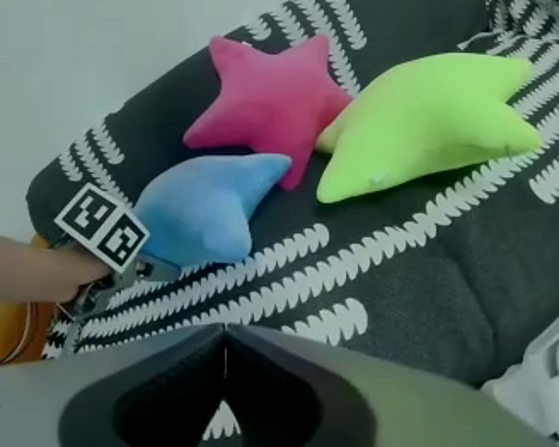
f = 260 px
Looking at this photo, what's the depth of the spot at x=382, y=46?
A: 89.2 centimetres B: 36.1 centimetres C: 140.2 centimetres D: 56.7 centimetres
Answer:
D
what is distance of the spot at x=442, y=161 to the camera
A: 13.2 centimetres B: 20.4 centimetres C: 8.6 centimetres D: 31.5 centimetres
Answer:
D
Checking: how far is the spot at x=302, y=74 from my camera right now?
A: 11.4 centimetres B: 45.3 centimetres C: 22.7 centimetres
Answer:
B
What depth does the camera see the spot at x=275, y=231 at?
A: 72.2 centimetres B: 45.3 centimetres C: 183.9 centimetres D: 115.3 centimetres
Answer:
B
